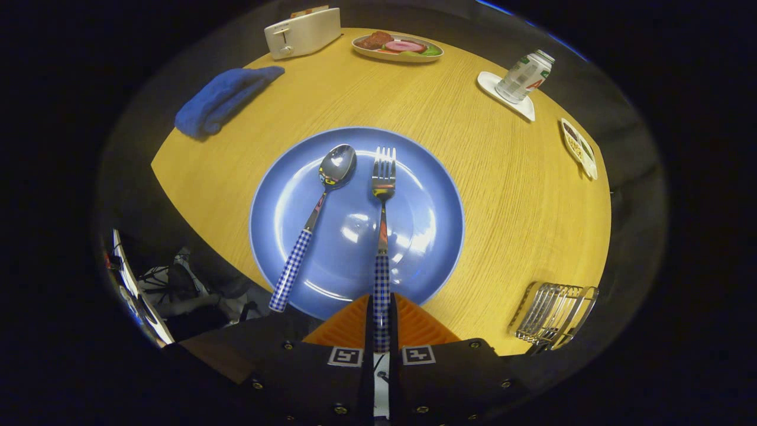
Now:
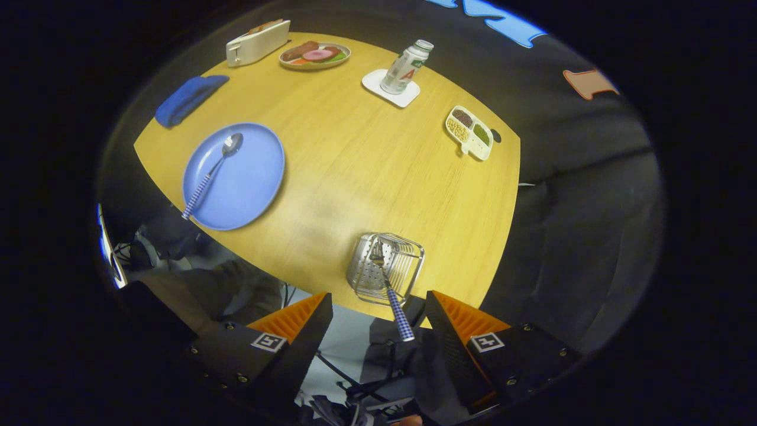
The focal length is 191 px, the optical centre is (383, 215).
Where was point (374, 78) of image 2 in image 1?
[488, 83]
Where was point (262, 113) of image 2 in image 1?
[368, 111]
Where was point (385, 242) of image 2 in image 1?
[551, 290]
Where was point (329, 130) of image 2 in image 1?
[484, 146]
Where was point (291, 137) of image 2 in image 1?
[438, 153]
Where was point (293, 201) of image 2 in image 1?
[468, 257]
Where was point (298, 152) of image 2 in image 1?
[458, 179]
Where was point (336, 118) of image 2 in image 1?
[482, 130]
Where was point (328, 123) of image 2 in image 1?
[477, 136]
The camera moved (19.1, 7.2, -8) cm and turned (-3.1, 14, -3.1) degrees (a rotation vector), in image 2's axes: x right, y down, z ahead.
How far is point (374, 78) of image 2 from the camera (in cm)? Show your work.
Match in image 1: (488, 83)
Lens distortion: too large to triangulate
Estimated depth: about 35.3 cm
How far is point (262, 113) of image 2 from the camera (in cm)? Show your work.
Match in image 1: (368, 111)
Lens distortion: too large to triangulate
Estimated depth: about 27.9 cm
